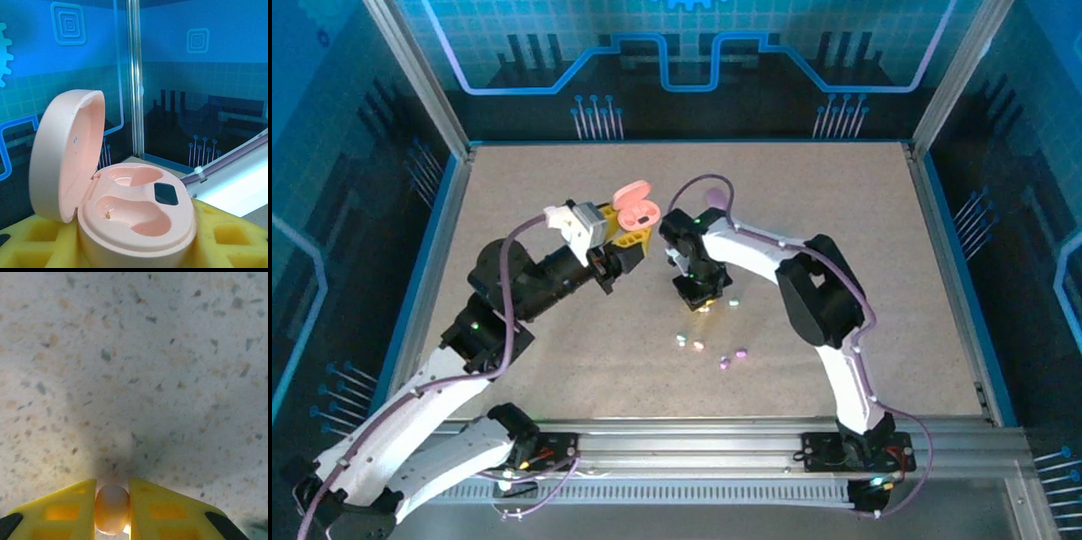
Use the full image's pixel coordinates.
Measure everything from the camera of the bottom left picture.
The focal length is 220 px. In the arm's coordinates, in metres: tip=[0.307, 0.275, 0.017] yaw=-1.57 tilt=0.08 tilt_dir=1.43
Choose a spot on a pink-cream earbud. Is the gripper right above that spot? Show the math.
Pink-cream earbud: at (112, 507)
Spot straight below the gripper: (112, 489)
Error right in the image ~ 0.000 m
Error up in the image ~ 0.000 m
Image right, in the arm's axes = (cos(yaw), sin(yaw)) = (cos(-1.57), sin(-1.57)) = (0.001, -1.000)
Image up, in the arm's axes = (-sin(yaw), cos(yaw)) = (1.000, 0.001)
Move = error right * image right + error up * image up = 0.000 * (0.001, -1.000) + 0.000 * (1.000, 0.001) = (0.000, 0.000) m
New position = tip + move = (0.307, 0.275) + (0.000, 0.000) = (0.307, 0.275) m
Distance to move = sqrt(0.000**2 + 0.000**2) = 0.000 m
Lined up (within 0.02 m)? 0.000 < 0.02, so yes
